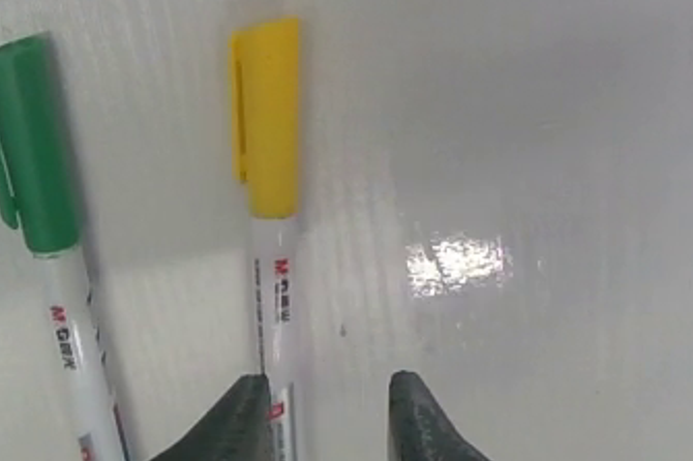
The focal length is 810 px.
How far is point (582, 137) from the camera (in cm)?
19.3
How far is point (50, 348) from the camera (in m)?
0.179
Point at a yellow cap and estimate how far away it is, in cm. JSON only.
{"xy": [265, 50], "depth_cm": 16.1}
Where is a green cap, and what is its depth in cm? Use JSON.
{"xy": [13, 96], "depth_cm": 15.1}
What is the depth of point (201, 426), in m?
0.114
